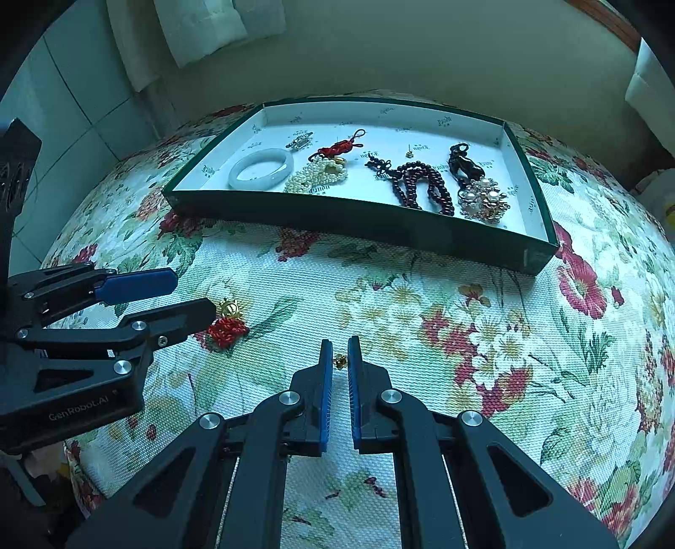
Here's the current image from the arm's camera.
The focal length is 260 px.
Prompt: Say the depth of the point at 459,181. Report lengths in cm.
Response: 20.4

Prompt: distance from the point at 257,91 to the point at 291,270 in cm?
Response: 54.5

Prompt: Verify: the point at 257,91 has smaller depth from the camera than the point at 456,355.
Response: Nope

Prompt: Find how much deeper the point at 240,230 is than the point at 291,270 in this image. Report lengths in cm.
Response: 2.9

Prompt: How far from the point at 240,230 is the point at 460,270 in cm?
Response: 17.0

